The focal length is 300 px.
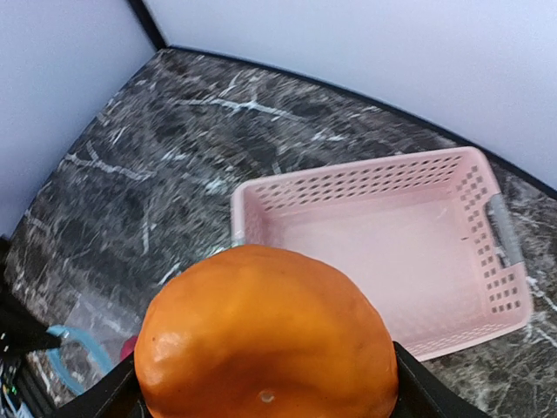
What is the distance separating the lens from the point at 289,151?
0.433 meters

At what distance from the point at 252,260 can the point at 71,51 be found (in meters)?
0.702

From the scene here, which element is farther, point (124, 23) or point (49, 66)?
point (124, 23)

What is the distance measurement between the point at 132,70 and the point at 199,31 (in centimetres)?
21.8

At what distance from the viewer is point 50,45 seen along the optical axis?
0.443 m

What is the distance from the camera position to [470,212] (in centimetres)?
31.5

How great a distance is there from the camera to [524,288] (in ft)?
0.712

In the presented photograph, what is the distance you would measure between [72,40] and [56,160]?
0.282 m

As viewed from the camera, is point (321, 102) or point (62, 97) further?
point (62, 97)

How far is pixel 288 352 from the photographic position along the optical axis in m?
0.066

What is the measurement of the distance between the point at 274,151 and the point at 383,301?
25.8 cm

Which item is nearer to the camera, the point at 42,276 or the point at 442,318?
the point at 442,318

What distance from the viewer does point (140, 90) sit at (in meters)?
0.581

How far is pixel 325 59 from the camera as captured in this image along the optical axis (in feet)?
1.511

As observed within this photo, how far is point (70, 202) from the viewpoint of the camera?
19.24 inches

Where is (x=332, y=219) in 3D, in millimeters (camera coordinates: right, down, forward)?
(78, 12, 372)

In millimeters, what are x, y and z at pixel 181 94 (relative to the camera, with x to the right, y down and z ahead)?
(-175, -226, 540)

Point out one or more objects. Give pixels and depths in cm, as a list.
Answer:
- orange toy food (265, 335): 6.6 cm
